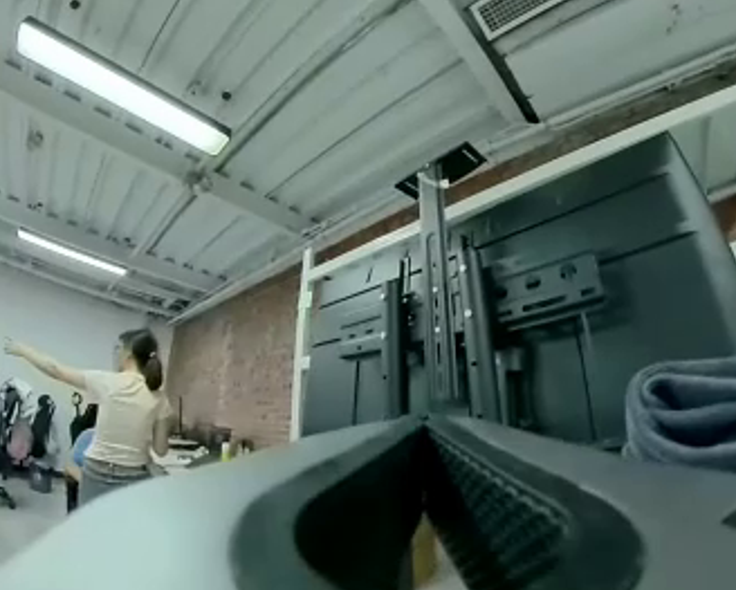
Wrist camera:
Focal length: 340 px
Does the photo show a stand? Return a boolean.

true

